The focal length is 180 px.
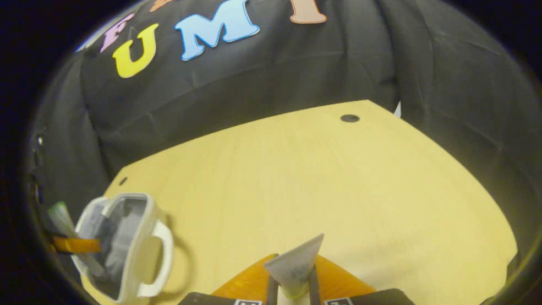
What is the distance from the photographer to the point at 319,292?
66 millimetres

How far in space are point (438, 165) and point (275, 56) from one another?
0.652m

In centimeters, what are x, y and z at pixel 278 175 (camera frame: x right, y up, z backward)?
(1.4, -4.7, -30.7)

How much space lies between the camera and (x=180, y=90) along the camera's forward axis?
63.8cm

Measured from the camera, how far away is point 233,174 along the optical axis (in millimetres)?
345

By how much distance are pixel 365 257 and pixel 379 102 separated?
74.7cm

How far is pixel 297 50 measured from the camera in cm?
56.7

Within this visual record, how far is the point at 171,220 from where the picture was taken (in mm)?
275

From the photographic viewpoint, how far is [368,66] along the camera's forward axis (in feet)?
1.856

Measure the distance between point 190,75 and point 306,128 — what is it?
0.555 meters

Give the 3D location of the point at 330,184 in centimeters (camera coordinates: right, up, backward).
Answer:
(9.3, -5.5, -25.8)

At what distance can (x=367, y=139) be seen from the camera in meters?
0.336

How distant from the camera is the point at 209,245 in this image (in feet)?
0.699

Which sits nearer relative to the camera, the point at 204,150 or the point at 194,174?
the point at 194,174

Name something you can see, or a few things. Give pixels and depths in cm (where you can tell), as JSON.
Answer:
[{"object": "suitcase", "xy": [120, 247]}, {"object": "grey tube", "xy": [295, 266]}, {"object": "wooden table", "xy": [324, 181], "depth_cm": 26.7}]

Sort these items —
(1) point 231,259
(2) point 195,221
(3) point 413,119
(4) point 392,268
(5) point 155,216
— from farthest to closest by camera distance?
(3) point 413,119, (2) point 195,221, (5) point 155,216, (1) point 231,259, (4) point 392,268

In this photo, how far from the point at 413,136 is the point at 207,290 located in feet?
1.689

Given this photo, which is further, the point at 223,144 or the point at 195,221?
the point at 223,144
